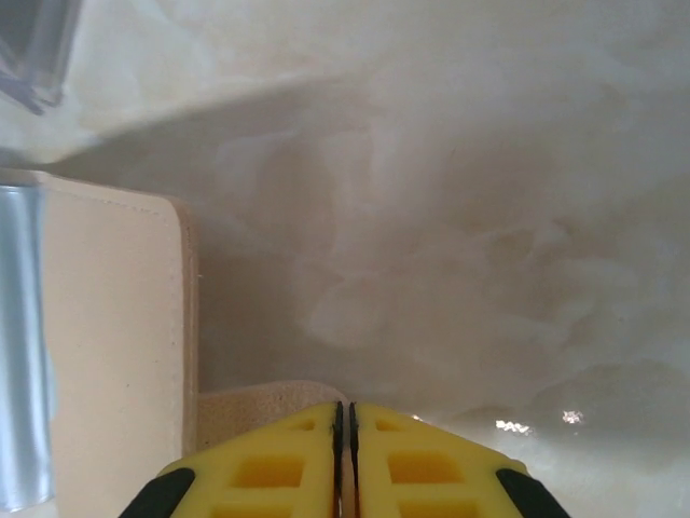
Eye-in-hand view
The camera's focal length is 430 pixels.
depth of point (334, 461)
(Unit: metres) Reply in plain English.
The range from the camera to point (334, 461) is 0.071 m.
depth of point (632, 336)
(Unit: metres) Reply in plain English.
The range from the camera to point (632, 336) is 0.087 m.
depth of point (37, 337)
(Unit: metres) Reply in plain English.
The range from the camera to point (37, 337) is 0.115 m.
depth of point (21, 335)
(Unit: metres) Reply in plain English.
The range from the camera to point (21, 335) is 0.114 m.
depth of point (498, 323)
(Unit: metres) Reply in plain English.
The range from the camera to point (498, 323) is 0.093 m.
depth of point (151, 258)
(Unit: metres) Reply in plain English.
The range from the camera to point (151, 258) is 0.084 m.
